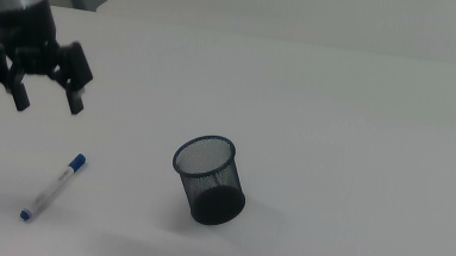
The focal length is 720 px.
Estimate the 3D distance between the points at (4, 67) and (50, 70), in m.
0.104
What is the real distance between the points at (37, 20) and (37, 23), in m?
0.003
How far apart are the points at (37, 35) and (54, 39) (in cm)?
2.9
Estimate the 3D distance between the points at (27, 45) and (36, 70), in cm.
5.3
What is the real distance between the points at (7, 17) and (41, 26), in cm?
4.3
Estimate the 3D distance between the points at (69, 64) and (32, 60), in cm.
5.4
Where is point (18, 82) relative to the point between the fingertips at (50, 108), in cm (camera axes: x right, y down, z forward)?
-4.6, -3.8, -0.2
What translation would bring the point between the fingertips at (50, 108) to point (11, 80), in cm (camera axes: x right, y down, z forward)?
-4.9, -4.2, -2.0
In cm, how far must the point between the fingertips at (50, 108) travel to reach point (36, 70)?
6.9
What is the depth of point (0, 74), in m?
1.038
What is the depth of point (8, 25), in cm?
95.6
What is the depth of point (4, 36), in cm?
96.7
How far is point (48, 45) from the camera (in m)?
0.988
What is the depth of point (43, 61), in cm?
99.8
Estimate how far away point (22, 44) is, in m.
0.967
